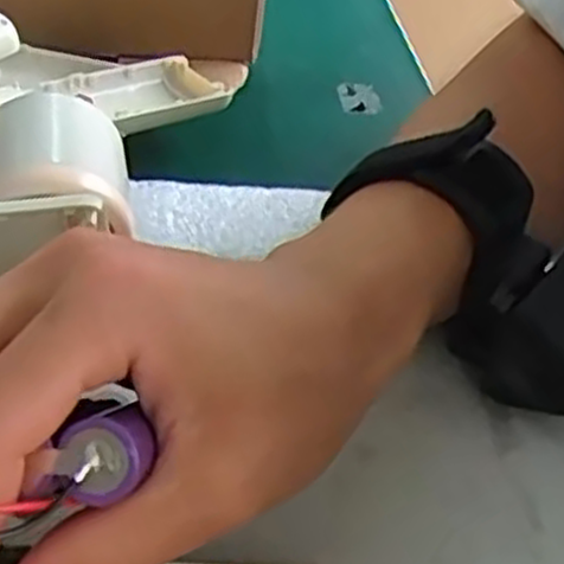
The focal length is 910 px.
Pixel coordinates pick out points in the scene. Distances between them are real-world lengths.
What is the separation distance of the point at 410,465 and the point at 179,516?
10.7 cm

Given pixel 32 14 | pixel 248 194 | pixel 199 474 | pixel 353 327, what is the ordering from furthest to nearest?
pixel 32 14
pixel 248 194
pixel 353 327
pixel 199 474

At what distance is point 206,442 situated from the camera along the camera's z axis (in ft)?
0.654

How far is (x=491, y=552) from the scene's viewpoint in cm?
26.3

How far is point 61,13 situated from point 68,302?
10.51 inches

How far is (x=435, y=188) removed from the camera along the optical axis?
29.0 centimetres

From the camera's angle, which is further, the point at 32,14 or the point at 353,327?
the point at 32,14

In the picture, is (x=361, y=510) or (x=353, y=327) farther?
(x=361, y=510)

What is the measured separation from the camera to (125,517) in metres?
0.195

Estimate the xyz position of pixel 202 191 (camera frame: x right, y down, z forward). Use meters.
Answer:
(-0.032, -0.036, 0.364)

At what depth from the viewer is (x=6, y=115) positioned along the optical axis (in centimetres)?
30.5

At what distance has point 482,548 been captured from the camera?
0.264m

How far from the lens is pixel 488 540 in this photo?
266 millimetres

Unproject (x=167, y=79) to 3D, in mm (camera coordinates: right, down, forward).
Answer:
(-52, -93, 409)

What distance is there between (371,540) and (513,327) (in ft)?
0.247

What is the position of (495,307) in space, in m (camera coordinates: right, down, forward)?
(0.067, 0.008, 0.298)

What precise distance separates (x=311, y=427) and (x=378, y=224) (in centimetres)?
8.2

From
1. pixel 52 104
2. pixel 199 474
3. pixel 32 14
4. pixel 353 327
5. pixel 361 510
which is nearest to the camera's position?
pixel 199 474

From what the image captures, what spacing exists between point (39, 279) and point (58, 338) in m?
0.021

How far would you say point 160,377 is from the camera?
0.195 m

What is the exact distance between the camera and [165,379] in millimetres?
196
